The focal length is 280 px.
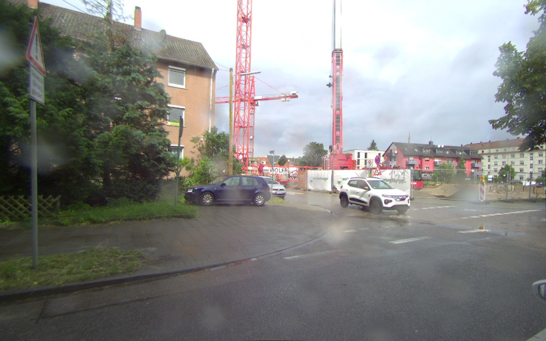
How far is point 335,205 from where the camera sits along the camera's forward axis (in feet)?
45.7

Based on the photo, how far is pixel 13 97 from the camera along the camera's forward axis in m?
6.91

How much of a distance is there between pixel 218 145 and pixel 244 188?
7.44 metres

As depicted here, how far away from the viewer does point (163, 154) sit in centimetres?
1058

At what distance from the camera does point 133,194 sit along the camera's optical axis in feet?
34.9

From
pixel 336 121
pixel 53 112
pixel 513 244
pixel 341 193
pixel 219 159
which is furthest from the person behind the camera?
pixel 336 121

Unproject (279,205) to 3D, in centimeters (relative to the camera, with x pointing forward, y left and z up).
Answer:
(1295, -21, -147)

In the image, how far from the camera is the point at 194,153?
70.4 feet

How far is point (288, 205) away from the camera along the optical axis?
13.1m

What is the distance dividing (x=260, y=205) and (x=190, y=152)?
10889 mm

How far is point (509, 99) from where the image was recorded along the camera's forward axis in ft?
74.5

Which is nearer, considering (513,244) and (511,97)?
(513,244)

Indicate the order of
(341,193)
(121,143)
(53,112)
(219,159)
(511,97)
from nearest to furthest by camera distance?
(53,112), (121,143), (341,193), (219,159), (511,97)

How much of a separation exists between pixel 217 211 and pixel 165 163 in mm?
3981

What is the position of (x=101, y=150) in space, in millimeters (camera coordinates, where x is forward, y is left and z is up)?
(8707, 5383, 668)

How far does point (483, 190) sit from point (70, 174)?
21030mm

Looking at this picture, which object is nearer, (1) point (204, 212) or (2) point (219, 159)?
(1) point (204, 212)

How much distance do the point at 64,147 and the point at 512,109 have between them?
3019 cm

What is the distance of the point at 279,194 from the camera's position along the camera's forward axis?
18624 mm

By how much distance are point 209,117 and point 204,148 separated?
2.38 m

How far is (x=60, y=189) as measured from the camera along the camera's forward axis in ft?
28.5

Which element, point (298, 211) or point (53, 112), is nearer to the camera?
point (53, 112)

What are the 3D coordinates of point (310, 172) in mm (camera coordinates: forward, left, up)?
(26358, -3389, 34)
